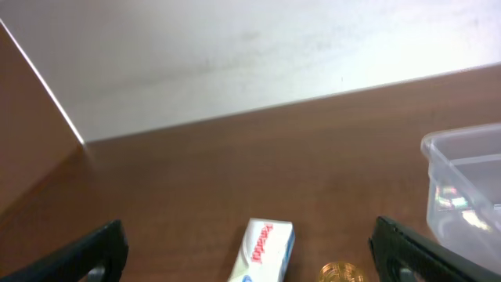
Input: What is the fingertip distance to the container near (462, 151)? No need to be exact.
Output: I estimate 24 cm.
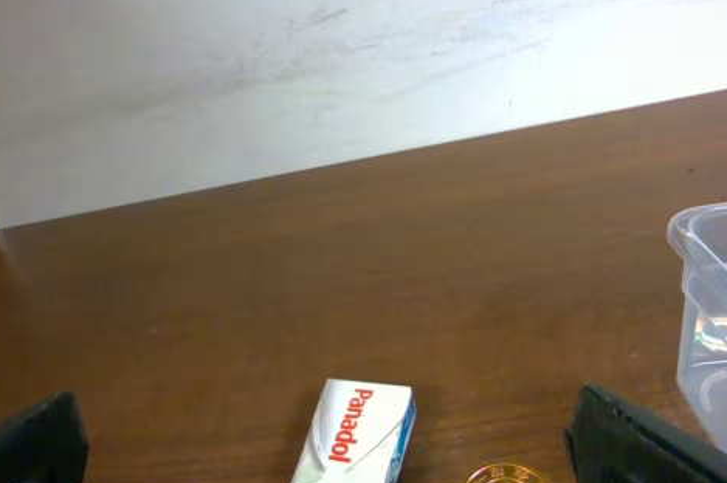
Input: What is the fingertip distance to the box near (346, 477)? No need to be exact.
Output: I estimate 16 cm.
